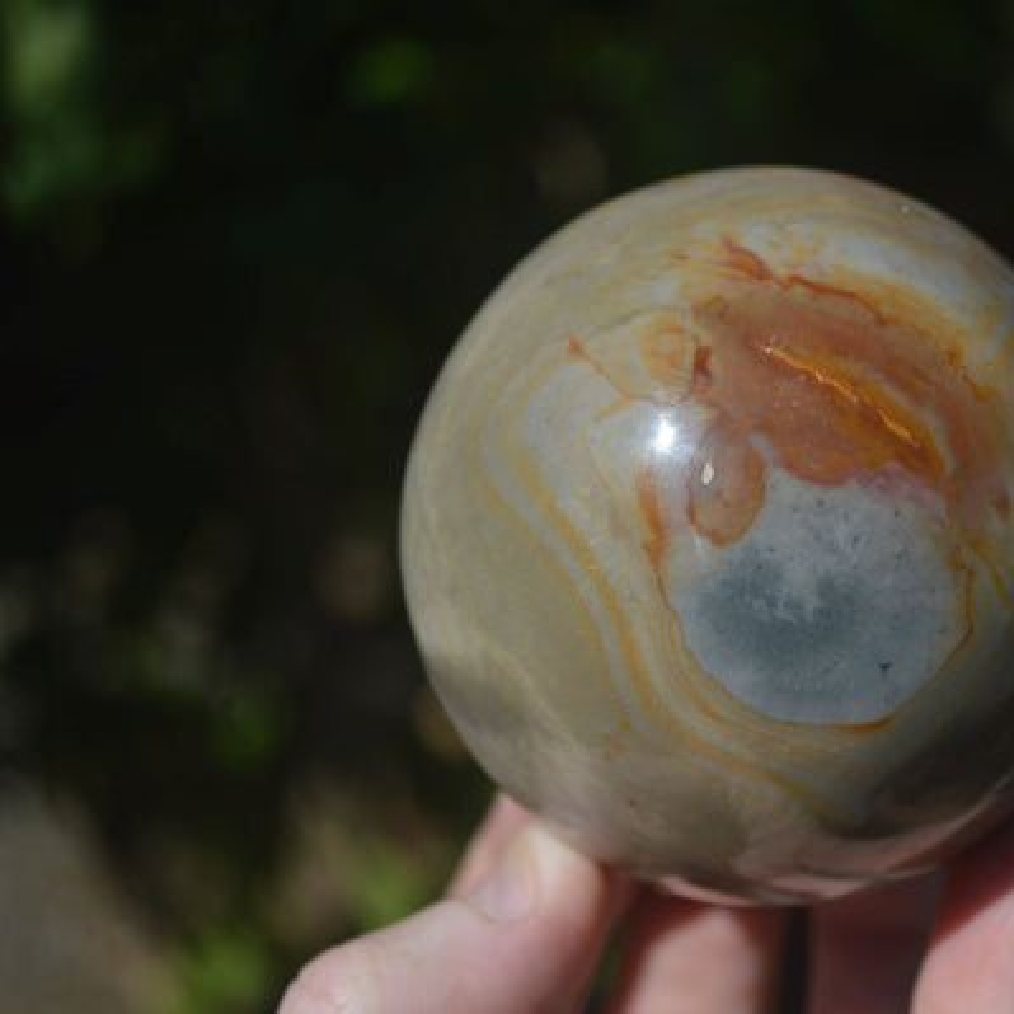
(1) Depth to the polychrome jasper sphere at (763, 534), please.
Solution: 22.2 cm.
